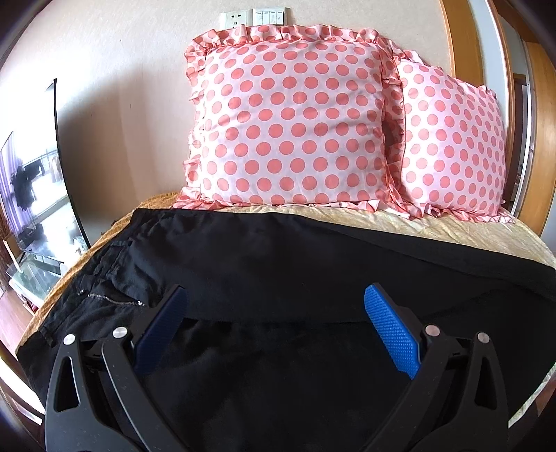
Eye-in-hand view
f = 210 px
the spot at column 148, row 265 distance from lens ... 10.0 inches
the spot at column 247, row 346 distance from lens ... 6.9 inches
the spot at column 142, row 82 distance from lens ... 16.8 inches
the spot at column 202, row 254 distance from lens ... 11.2 inches
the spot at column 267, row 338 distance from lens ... 7.2 inches
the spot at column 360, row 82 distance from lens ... 14.0 inches
